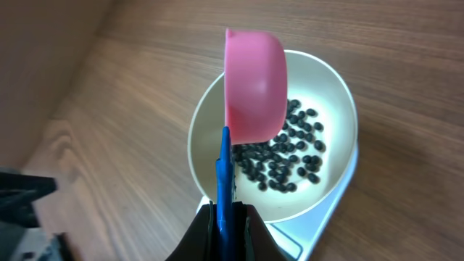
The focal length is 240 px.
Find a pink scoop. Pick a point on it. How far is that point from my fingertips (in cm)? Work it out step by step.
Where the fingertips would meet: at (229, 216), depth ≈ 9.5 cm
Pink scoop: at (255, 65), depth ≈ 12.4 cm
Ahead = object depth − fingertip depth = 12.4 − 9.5 = 2.9 cm
Right of the fingertips ≈ 1.4 cm
Down from the fingertips ≈ -6.9 cm
Straight-line distance = √(ahead² + right² + down²) = √(2.9² + 1.4² + (-6.9)²) = 7.6 cm
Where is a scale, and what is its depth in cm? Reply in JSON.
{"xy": [295, 239], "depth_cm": 25.1}
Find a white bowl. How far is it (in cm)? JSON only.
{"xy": [317, 87], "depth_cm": 23.8}
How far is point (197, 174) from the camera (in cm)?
24.8
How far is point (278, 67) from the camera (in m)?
0.127
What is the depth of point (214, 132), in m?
0.288
